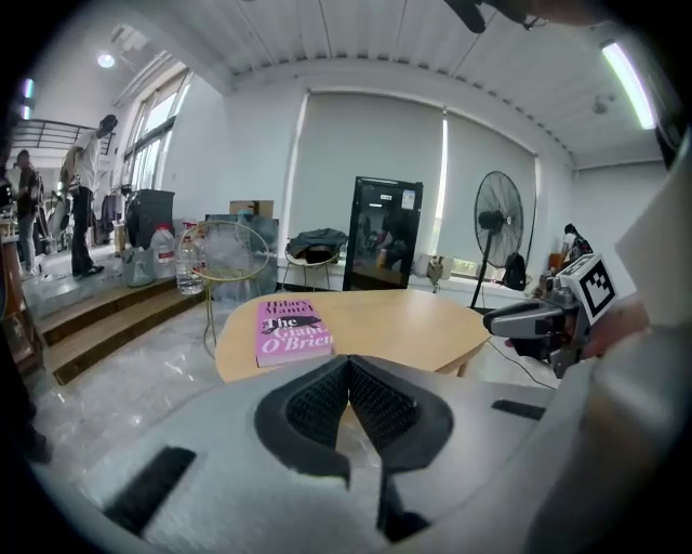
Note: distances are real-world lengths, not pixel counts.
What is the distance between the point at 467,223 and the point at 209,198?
331.4cm

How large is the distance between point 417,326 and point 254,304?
21.97 inches

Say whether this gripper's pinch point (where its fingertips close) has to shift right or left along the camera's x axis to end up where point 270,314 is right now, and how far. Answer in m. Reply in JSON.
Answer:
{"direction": "left", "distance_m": 0.211}

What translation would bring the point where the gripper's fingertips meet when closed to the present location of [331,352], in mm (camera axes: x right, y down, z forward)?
(-38, 116, 228)

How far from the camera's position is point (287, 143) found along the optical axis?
145.1 centimetres

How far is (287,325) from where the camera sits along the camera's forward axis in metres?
0.378

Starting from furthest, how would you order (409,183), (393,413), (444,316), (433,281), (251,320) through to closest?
(433,281), (409,183), (444,316), (251,320), (393,413)

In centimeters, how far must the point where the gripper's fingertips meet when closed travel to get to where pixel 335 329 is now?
34.9

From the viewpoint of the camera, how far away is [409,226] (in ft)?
2.830

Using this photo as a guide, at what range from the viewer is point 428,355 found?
363mm

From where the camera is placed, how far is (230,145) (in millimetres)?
1452

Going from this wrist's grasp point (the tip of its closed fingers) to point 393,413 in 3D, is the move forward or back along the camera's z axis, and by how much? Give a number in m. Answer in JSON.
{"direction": "back", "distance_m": 0.047}

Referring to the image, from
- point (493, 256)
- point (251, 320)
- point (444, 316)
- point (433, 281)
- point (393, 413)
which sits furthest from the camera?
point (433, 281)

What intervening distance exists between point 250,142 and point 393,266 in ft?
7.062

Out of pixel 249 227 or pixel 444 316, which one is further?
pixel 249 227

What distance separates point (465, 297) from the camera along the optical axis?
1711mm

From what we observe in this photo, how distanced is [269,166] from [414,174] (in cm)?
165.3

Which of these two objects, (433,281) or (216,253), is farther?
(433,281)

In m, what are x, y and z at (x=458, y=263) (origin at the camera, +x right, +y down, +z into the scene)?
(1.487, -0.160, 1.868)

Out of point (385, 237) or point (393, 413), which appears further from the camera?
point (385, 237)

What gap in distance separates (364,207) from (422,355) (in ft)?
2.572

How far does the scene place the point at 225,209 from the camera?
164.7 centimetres

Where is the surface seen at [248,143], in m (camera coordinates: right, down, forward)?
(-1.162, -1.588, 1.449)

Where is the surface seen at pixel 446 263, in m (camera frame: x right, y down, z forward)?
(1.131, -0.137, 1.651)

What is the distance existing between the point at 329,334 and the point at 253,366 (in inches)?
6.85

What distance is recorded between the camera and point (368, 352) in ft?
1.196

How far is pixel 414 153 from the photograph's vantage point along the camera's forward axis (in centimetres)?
156.0
